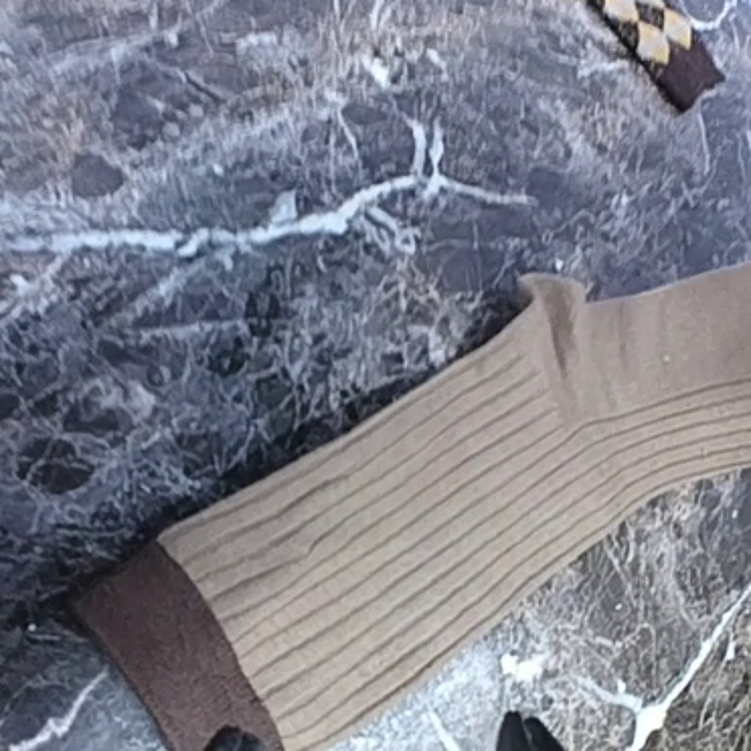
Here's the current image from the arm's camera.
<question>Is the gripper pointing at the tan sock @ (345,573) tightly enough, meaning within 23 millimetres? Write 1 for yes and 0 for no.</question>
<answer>0</answer>
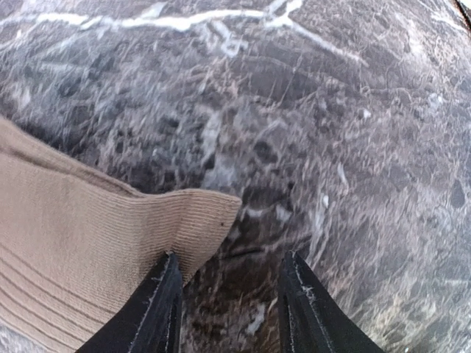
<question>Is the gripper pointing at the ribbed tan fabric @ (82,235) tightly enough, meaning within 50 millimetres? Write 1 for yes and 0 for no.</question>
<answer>0</answer>
